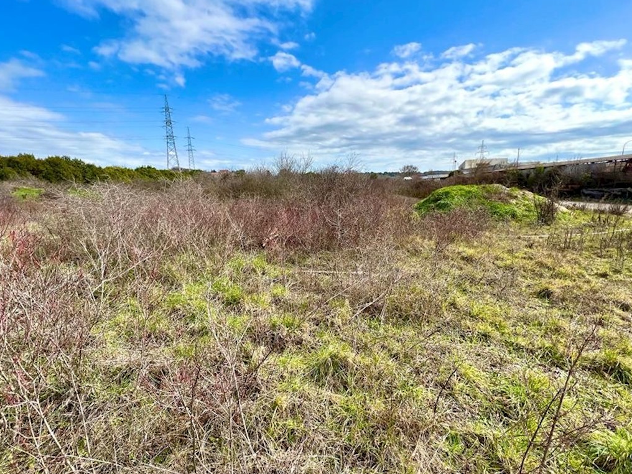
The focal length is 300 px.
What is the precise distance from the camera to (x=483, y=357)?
303cm

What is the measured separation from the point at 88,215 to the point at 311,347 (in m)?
4.97

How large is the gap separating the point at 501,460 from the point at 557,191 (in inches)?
456

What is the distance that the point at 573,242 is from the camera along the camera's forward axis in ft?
24.4

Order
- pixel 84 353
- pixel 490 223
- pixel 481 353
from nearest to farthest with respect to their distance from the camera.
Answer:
1. pixel 84 353
2. pixel 481 353
3. pixel 490 223

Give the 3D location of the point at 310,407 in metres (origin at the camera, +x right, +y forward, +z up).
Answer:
(-0.05, 2.28, -1.33)

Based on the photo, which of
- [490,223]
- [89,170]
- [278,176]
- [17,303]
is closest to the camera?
[17,303]

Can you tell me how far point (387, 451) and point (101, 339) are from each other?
283 cm

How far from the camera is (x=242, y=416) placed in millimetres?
1742

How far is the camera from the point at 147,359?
2.55m

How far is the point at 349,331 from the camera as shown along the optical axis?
342 cm

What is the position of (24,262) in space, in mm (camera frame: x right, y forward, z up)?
(-3064, 3045, -269)

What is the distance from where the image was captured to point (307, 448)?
75.9 inches

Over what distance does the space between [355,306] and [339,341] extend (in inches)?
32.4

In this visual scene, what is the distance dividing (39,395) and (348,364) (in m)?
2.40

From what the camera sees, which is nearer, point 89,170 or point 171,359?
point 171,359

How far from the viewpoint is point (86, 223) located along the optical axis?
485cm

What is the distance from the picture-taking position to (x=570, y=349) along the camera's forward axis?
10.2 feet

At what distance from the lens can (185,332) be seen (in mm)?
3273

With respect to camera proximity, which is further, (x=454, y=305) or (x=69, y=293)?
(x=454, y=305)

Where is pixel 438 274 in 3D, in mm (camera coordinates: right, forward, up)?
(2159, 5352, -678)

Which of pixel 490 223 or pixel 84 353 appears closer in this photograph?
pixel 84 353

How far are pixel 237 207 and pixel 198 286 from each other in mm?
4341
